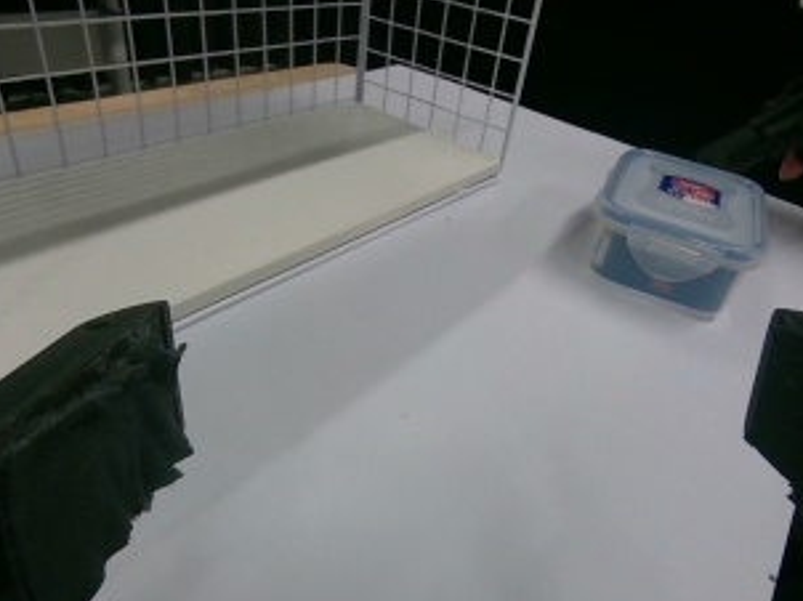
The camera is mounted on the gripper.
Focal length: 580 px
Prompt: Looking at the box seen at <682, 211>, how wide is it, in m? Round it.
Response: Approx. 0.09 m

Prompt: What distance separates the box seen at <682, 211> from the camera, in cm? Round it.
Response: Approx. 33 cm

